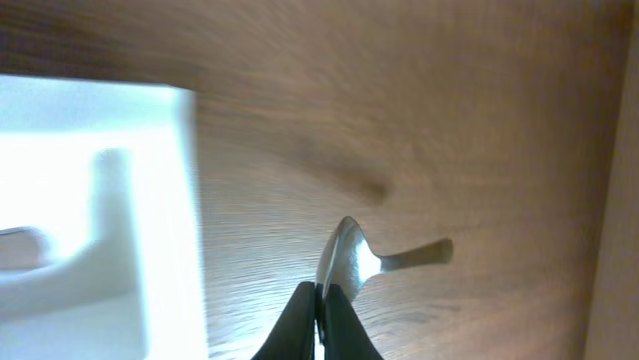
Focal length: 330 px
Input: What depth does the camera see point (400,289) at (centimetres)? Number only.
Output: 28.8
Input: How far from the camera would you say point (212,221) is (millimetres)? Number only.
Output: 195
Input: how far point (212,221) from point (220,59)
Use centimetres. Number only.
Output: 9.6
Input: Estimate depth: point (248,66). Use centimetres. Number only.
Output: 19.7
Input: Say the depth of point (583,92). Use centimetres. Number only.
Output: 44.3
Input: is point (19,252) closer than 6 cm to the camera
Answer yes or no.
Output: no
